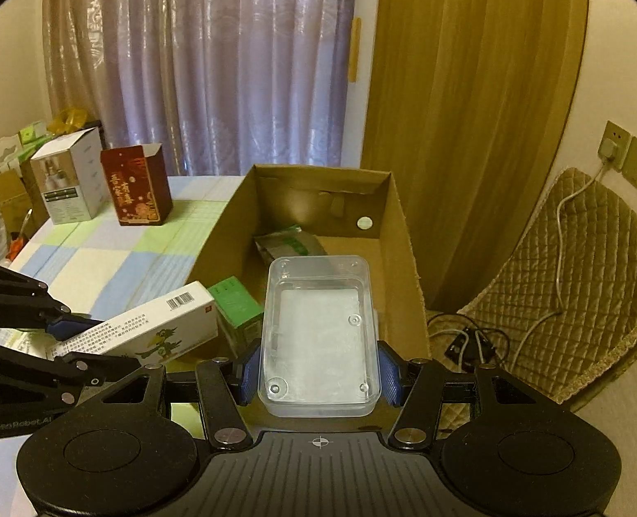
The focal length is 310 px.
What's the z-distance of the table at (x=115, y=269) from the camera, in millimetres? The depth is 437 mm.
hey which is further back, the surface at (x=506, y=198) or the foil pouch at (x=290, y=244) Farther: the surface at (x=506, y=198)
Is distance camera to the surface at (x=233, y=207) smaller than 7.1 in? no
